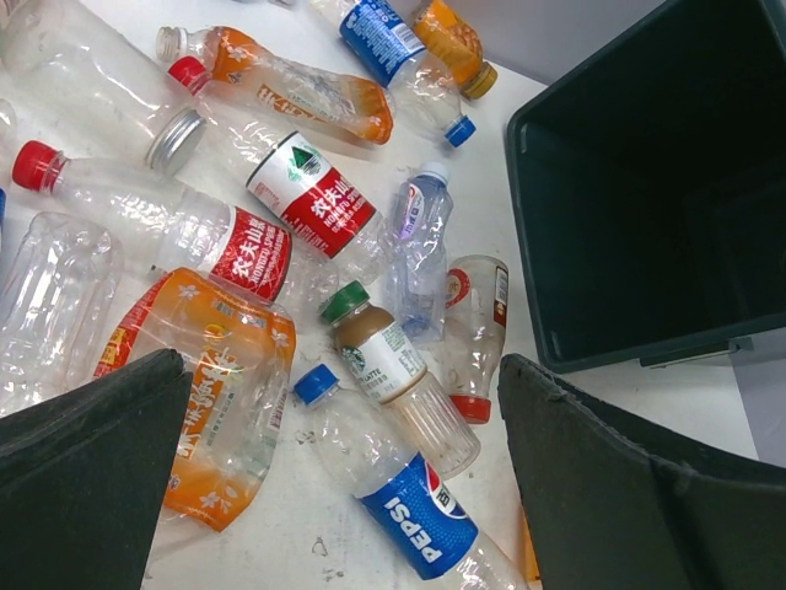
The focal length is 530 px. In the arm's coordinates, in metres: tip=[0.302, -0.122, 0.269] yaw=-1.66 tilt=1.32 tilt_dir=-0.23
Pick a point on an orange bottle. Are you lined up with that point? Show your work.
Orange bottle: at (308, 92)
Spot straight below the gripper: (177, 450)
Gap right in the picture ≈ 0.061 m
Gap up in the picture ≈ 0.297 m
Picture right, in the arm's axes = (cos(yaw), sin(yaw)) = (cos(-1.66), sin(-1.66)) = (-0.089, -0.996)
Picture up, in the arm's axes = (-sin(yaw), cos(yaw)) = (0.996, -0.089)
Move = gap right * picture right + gap up * picture up = 0.061 * (-0.089, -0.996) + 0.297 * (0.996, -0.089) = (0.290, -0.087) m
Target = tip + move = (0.302, -0.122) + (0.290, -0.087) = (0.592, -0.209) m
Length of the move = sqrt(0.290^2 + (-0.087)^2) = 0.303 m
Lined up (within 0.02 m)? 0.303 >= 0.02, so no
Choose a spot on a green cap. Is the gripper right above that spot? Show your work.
Green cap: at (348, 300)
Spot straight below the gripper: (177, 450)
Gap right in the picture ≈ 0.110 m
Gap up in the picture ≈ 0.120 m
Picture right, in the arm's axes = (cos(yaw), sin(yaw)) = (cos(-1.66), sin(-1.66)) = (-0.089, -0.996)
Picture up, in the arm's axes = (-sin(yaw), cos(yaw)) = (0.996, -0.089)
Move = gap right * picture right + gap up * picture up = 0.110 * (-0.089, -0.996) + 0.120 * (0.996, -0.089) = (0.110, -0.120) m
Target = tip + move = (0.302, -0.122) + (0.110, -0.120) = (0.412, -0.242) m
Length of the move = sqrt(0.110^2 + (-0.120)^2) = 0.163 m
Lined up (within 0.02 m)? 0.163 >= 0.02, so no
